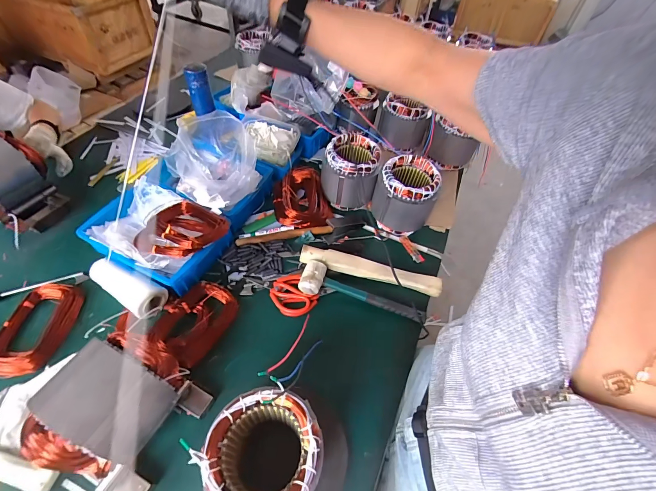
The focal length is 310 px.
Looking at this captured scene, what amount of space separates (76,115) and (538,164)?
2.582 meters

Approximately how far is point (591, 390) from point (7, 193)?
1061 mm

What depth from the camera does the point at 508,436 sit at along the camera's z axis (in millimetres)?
215

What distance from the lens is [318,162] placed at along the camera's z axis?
3.222 feet

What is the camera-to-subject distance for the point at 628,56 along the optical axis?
0.191 metres

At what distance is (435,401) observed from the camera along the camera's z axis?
0.349m

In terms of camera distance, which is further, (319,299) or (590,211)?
(319,299)

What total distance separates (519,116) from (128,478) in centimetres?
69.4

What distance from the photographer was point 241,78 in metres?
1.030

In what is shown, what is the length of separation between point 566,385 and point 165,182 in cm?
85.3

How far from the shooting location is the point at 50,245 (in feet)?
2.504

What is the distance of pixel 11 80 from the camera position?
1.843 m

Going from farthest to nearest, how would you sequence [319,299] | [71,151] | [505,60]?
[71,151], [319,299], [505,60]

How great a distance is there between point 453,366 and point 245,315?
1.493 ft

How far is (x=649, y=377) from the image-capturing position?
0.153 metres

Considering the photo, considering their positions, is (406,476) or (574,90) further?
(406,476)

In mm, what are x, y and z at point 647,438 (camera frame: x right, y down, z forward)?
(146, 88, 143)

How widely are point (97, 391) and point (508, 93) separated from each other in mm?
578

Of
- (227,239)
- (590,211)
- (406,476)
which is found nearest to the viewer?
(590,211)

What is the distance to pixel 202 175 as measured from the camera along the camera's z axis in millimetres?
677

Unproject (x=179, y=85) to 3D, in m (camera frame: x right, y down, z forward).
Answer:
(-0.614, -0.659, 1.284)

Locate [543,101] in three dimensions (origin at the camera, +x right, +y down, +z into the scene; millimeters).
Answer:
(167, -112, 243)

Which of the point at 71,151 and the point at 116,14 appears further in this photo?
the point at 116,14
